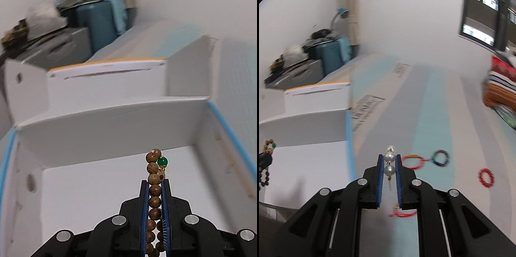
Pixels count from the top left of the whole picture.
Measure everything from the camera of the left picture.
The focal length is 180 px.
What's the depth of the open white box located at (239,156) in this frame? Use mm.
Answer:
roughly 210 mm
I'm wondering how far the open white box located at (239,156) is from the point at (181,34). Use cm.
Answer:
roughly 96.0 cm
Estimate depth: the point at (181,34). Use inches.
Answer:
roughly 36.8 in
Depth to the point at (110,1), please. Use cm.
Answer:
roughly 87.7 cm
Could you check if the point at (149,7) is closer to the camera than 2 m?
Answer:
yes
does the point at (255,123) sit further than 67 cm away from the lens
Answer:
no
